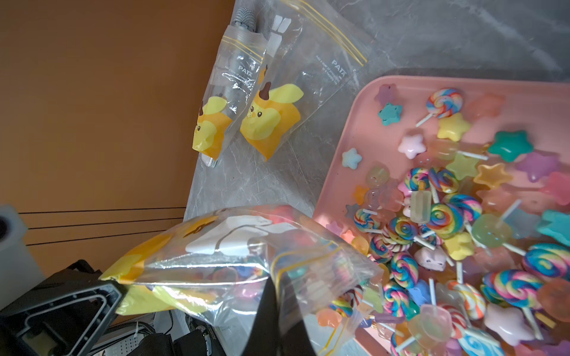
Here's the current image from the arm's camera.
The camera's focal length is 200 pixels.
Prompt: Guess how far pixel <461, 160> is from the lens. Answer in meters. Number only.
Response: 0.175

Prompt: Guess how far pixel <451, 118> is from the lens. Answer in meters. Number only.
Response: 0.182

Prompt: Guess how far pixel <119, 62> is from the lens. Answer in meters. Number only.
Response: 0.410

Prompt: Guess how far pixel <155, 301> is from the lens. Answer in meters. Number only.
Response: 0.158

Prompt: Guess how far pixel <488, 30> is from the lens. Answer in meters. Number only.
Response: 0.180

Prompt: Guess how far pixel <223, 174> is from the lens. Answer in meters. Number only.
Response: 0.457

